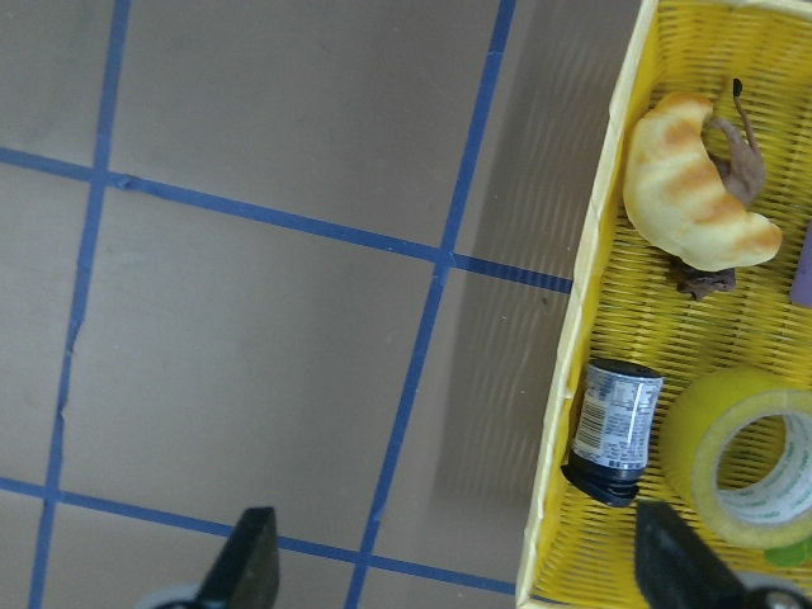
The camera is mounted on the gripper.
Input: Does the dark jar show up to the right of the hand in the frame?
A) No
B) Yes
Output: B) Yes
Input: Looking across the image horizontally, which side of the gripper fingers is the yellow basket at x=575, y=379 on?
A) right
B) left
Output: A) right
Input: Considering the location of the tape at x=695, y=443, what displacement along the camera's left/right, up/down and forward/back would the yellow basket at x=575, y=379 need to reach it?
A) 0.080 m to the right / 0.042 m up / 0.007 m forward
B) 0.080 m to the right / 0.042 m down / 0.007 m forward
C) 0.080 m to the left / 0.042 m down / 0.007 m forward
D) 0.080 m to the left / 0.042 m up / 0.007 m forward
Output: B) 0.080 m to the right / 0.042 m down / 0.007 m forward
